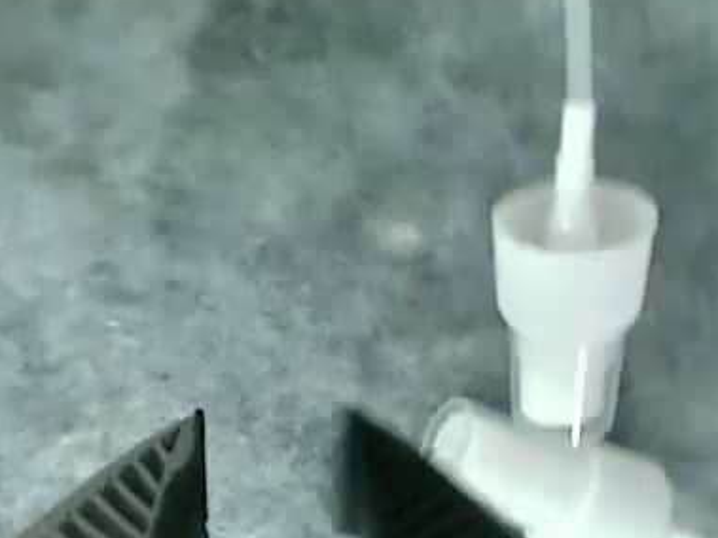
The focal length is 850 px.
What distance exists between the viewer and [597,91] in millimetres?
142

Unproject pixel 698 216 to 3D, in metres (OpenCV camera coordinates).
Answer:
(0.058, -0.009, 0.152)

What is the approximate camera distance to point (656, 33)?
0.140 metres

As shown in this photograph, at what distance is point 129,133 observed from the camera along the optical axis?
0.135 metres

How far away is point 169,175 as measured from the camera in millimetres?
138

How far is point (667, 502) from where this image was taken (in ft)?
0.510

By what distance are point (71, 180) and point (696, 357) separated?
4.59 inches

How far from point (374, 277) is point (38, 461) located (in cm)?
7.2

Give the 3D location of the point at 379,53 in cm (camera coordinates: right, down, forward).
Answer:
(0.3, -3.3, 13.6)

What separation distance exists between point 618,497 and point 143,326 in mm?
89

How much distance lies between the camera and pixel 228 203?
0.141m

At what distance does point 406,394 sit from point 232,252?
4.3 cm

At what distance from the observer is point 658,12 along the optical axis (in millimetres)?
139

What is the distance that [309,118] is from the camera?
138mm

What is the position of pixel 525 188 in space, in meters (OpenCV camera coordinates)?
(0.028, -0.013, 0.146)

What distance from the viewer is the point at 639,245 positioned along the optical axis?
0.444 ft

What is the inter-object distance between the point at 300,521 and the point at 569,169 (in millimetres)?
84

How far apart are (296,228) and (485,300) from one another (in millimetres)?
36
